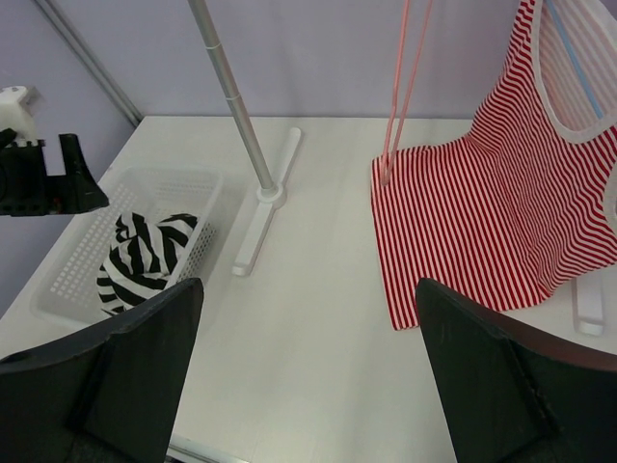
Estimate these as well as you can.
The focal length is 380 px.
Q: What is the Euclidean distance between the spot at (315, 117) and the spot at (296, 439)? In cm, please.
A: 67.1 cm
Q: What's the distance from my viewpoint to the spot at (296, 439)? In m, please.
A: 0.526 m
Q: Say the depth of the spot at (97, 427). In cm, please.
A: 7.7 cm
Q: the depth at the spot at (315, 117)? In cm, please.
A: 88.8 cm
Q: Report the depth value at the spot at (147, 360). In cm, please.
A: 10.0 cm
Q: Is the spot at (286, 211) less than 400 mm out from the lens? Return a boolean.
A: false
